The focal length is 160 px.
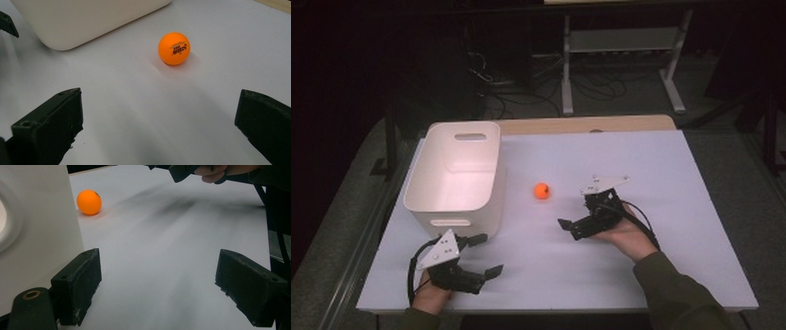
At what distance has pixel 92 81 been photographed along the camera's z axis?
0.200 m

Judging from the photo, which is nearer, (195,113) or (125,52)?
(195,113)

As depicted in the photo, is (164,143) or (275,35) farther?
(275,35)

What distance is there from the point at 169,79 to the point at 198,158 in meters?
0.092

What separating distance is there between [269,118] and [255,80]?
14.1 centimetres

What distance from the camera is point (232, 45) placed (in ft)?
0.749

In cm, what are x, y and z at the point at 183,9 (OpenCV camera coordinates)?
(7.1, -13.4, 28.9)

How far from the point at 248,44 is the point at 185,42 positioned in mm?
111

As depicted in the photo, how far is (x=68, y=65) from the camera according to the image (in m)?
0.218

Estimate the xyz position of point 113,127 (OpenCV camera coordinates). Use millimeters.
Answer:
(-34, 47, 163)

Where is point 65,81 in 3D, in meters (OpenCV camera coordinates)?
(-0.104, -0.001, 0.202)

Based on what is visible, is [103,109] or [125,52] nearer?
[103,109]

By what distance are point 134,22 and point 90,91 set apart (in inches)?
5.81

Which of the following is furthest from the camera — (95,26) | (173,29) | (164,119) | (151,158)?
(173,29)

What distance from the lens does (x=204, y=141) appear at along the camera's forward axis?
151mm

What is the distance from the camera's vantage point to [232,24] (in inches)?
10.11

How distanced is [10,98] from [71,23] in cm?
11.9

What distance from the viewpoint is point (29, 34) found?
262 millimetres

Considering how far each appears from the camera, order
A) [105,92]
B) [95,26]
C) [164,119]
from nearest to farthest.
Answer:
[164,119] → [105,92] → [95,26]

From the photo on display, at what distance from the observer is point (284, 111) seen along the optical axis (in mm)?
67

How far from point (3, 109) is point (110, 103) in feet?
0.414

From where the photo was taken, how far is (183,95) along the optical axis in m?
0.182

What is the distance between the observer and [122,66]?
213 millimetres
